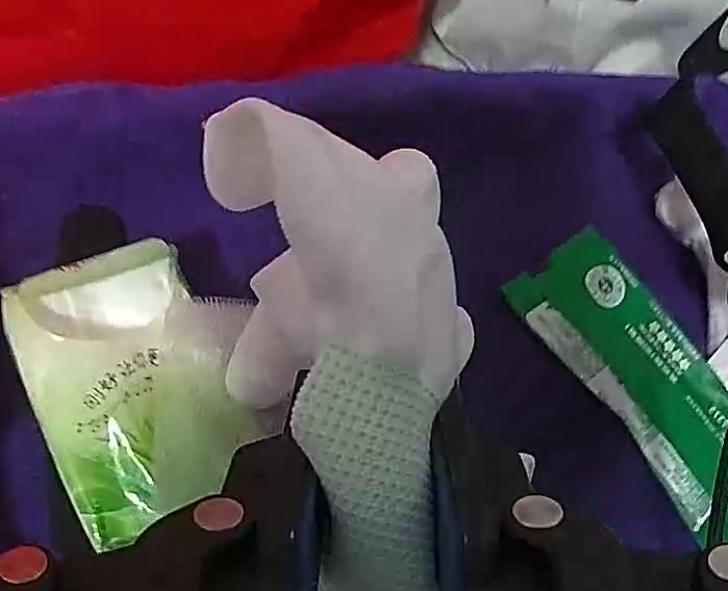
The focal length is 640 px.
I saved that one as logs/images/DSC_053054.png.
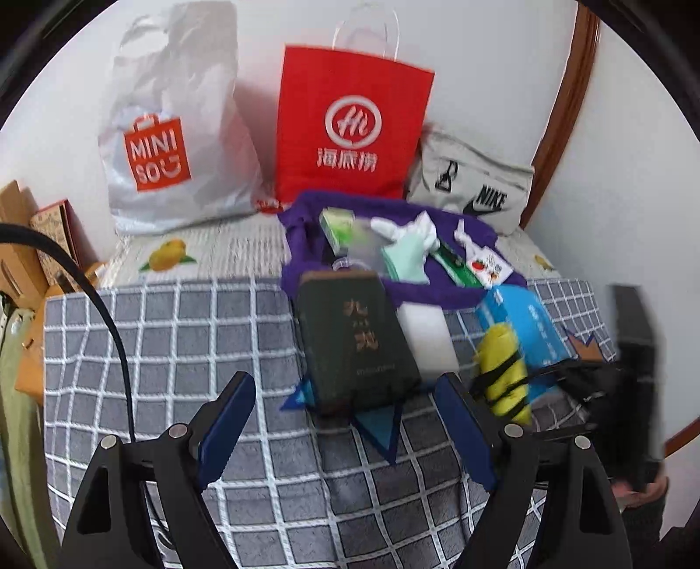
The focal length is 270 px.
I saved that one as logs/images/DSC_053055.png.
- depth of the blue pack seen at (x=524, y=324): 264 mm.
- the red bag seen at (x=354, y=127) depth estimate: 344 mm.
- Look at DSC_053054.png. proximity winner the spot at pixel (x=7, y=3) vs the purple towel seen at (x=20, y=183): The spot at pixel (x=7, y=3).
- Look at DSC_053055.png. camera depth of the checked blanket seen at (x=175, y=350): 223 mm.
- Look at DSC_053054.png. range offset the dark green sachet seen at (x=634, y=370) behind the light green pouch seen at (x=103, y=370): 62 mm.
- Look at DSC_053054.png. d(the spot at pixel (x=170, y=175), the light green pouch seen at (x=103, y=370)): 78 mm.
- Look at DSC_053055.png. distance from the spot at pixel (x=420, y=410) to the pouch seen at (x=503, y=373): 90 mm.
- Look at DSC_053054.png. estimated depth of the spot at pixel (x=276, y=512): 86 mm.
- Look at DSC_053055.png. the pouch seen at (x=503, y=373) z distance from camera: 186 mm.
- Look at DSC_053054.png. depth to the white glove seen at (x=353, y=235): 101 mm.
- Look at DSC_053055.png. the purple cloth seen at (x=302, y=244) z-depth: 315 mm.
